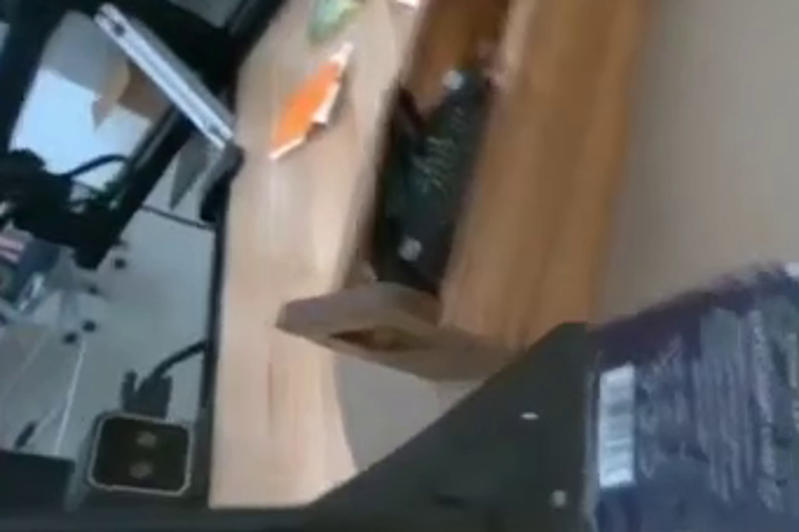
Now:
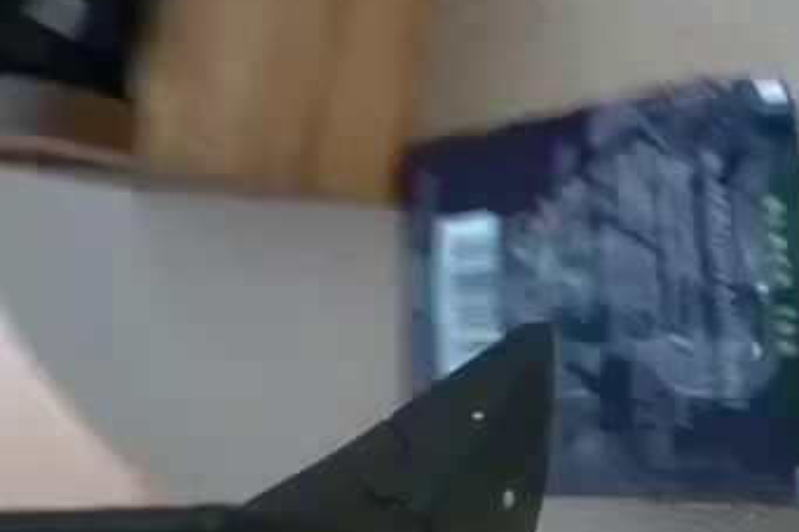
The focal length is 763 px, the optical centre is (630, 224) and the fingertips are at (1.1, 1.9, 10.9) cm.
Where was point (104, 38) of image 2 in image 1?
[429, 265]
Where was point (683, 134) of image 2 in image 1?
[742, 303]
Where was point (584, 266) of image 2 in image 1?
[682, 392]
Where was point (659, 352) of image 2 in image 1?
[725, 445]
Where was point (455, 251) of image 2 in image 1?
[610, 391]
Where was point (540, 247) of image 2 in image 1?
[657, 382]
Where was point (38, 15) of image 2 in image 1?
[403, 253]
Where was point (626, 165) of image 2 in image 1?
[709, 324]
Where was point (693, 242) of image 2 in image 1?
[745, 371]
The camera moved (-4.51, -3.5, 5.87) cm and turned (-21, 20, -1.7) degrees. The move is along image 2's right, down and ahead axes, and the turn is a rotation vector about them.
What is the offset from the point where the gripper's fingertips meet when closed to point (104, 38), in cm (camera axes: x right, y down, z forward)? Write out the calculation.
In image 1: (429, 265)
Lens distortion: small
Without the rotation = (429, 265) rotated by (21, -20, 1.7) degrees = (78, -58)
Disparity in y = -58 - 38 = -96 px
Pixels from centre = -58 - 224 = -282 px
Depth = (focal length * move down - pixels from centre * move ahead) / disparity = (763 * (-3.5) - (-282) * 5.87) / (-96) = (-2670.5 - (-1655.34)) / (-96) = -1015.16 / (-96) = 10.6 cm
Right of the camera = (x - centre x) * depth / focal length = (104 - 630) * 10.6 / 763 = -7.3 cm
Down from the camera = (y - centre y) * depth / focal length = (38 - 224) * 10.6 / 763 = -2.6 cm
Offset = (right, down, depth) - fingertips = (-7.3, -2.6, 10.6) - (1.1, 1.9, 10.9) = (-8.4, -4.5, -0.3) cm
Between the fingers? no
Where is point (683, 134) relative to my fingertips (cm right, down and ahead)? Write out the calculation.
In image 1: (742, 303)
Lens distortion: small
Without the rotation = (742, 303) rotated by (21, -20, 1.7) degrees = (471, 14)
Disparity in x = 471 - 683 = -212 px
Pixels from centre = 471 - 630 = -159 px
Depth = (focal length * move right - pixels from centre * move ahead) / disparity = (763 * (-4.51) - (-159) * 5.87) / (-212) = (-3441.13 - (-933.33)) / (-212) = -2507.8 / (-212) = 11.8 cm
Right of the camera = (x - centre x) * depth / focal length = (683 - 630) * 11.8 / 763 = 0.8 cm
Down from the camera = (y - centre y) * depth / focal length = (134 - 224) * 11.8 / 763 = -1.4 cm
Offset = (right, down, depth) - fingertips = (0.8, -1.4, 11.8) - (1.1, 1.9, 10.9) = (-0.3, -3.3, 0.9) cm
Between the fingers? no
